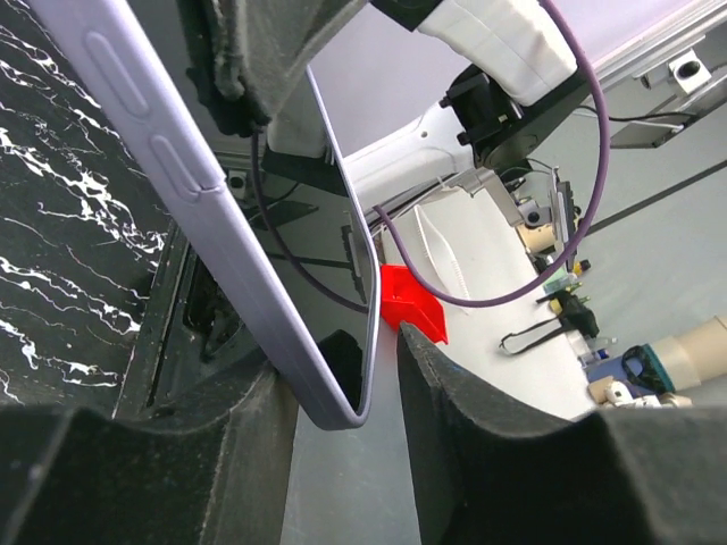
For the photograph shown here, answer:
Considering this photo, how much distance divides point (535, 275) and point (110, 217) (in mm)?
2471

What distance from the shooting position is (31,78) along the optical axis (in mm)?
458

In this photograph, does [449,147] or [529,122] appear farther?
[449,147]

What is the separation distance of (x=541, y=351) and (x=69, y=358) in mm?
2315

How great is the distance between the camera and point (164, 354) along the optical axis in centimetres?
44.2

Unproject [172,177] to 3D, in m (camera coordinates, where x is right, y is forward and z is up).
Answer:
(-0.029, 0.070, 0.016)

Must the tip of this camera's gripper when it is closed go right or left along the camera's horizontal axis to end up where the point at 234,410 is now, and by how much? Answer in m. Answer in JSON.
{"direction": "left", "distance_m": 0.018}

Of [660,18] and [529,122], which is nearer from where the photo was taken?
[529,122]

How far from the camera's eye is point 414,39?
0.633 metres

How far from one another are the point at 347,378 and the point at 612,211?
3143 mm

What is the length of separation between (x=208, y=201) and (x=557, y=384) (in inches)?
95.28

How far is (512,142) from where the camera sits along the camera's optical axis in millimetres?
421

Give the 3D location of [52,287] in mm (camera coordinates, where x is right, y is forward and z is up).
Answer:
(-258, 376, -10)

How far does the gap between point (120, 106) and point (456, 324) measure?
2.632 metres

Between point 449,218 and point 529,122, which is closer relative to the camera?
point 529,122

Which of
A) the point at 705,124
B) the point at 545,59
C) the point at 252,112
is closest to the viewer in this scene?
the point at 252,112

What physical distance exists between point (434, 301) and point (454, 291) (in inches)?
10.85

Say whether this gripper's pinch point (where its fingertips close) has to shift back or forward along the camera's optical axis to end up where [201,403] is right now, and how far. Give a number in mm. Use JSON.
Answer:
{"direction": "back", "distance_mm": 71}

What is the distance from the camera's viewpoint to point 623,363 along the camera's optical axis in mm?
2141

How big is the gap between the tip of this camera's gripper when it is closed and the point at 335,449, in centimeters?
48.9

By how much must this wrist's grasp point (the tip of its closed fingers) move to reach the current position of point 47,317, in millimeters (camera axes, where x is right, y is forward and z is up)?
(-251, 211, -16)

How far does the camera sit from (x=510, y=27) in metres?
0.309

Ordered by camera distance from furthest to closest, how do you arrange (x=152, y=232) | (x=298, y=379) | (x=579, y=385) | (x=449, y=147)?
(x=579, y=385) → (x=152, y=232) → (x=449, y=147) → (x=298, y=379)

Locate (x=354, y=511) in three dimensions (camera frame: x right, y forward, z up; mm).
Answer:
(0, 563, -300)

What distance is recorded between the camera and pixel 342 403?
0.110 m

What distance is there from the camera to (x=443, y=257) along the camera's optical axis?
1.369 meters

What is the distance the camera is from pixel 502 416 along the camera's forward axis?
7.3cm
